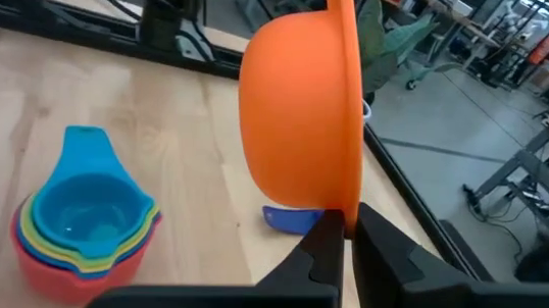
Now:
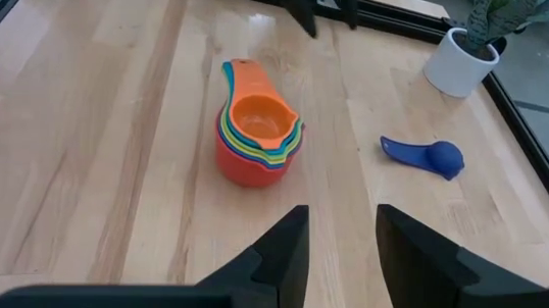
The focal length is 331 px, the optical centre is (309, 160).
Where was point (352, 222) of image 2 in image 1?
out of view
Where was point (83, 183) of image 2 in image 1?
out of view
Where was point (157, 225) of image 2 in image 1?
out of view
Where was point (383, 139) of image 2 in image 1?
[266, 208]
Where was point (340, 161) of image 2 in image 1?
[216, 245]
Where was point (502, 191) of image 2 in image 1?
hidden
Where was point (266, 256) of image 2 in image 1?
on the gripper
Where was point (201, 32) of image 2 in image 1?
[17, 88]
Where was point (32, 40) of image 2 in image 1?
out of view
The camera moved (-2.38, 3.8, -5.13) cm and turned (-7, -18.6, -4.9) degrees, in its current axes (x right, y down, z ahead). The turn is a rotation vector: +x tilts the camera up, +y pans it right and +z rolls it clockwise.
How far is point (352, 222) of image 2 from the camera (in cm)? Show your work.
Match in image 1: out of view, so can't triangulate
Depth by eye ~ 34.8 cm
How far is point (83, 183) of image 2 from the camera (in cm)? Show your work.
Match in image 1: out of view, so can't triangulate
Depth by eye ~ 29.0 cm
